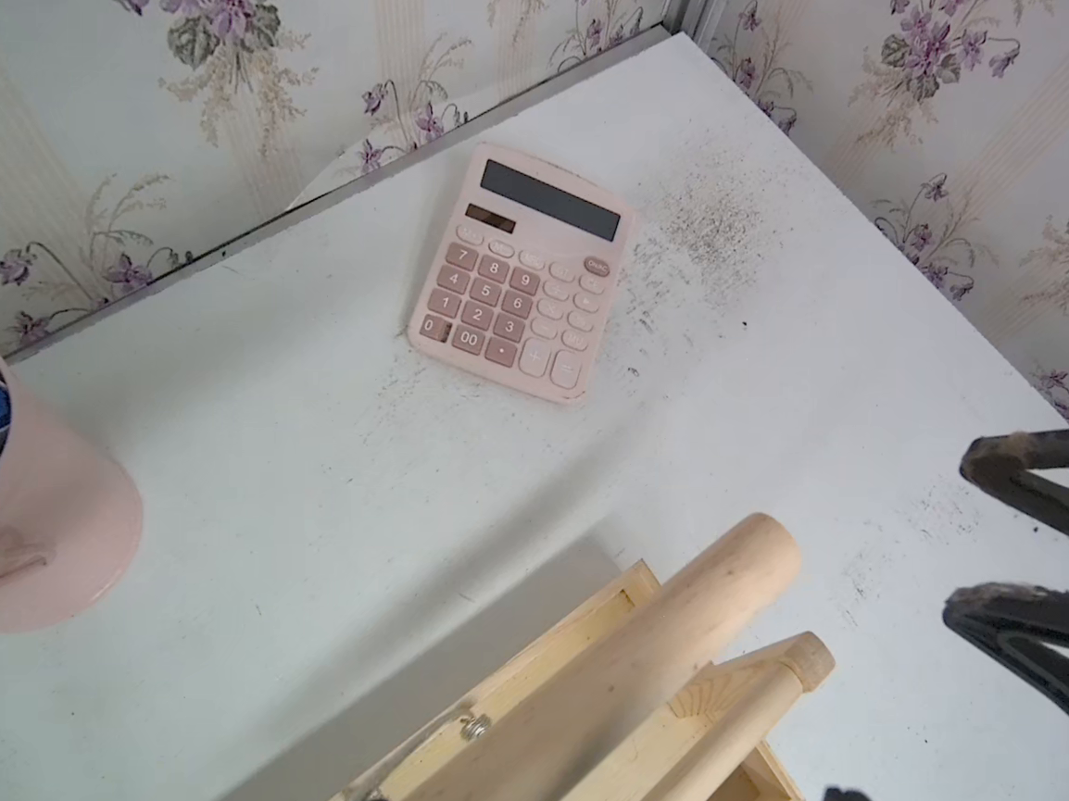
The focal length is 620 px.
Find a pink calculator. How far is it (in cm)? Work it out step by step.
Pixel: (522, 284)
Edge pixels: (489, 379), (567, 172)
Span in pixels = √((567 − 489)² + (379 − 172)²) = 221 px
True span ≈ 14.8 cm
Distance from the camera = focal length × true span ÷ span in pixels = 620 × 14.8 ÷ 221 = 41.5 cm
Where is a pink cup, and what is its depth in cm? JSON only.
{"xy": [34, 551], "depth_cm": 24.3}
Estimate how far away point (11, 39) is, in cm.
26.7
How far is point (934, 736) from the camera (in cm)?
41.0
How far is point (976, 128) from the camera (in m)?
0.532
